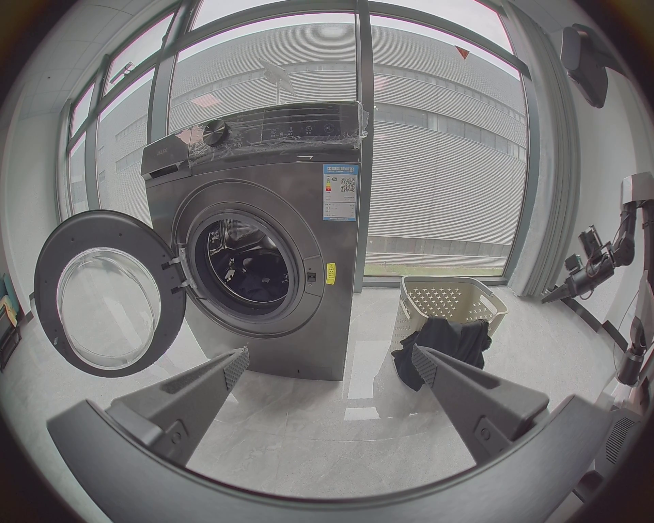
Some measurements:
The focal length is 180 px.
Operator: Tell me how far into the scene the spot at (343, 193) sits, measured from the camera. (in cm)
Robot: 32.6 cm
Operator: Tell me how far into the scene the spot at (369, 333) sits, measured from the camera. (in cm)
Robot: 83.6 cm
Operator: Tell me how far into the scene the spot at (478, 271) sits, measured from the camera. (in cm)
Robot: 125.0 cm
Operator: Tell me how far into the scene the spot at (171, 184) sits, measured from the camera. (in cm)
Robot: 33.3 cm
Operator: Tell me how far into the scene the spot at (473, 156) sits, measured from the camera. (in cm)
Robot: 87.5 cm
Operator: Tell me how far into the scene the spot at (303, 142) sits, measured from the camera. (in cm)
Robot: 28.4 cm
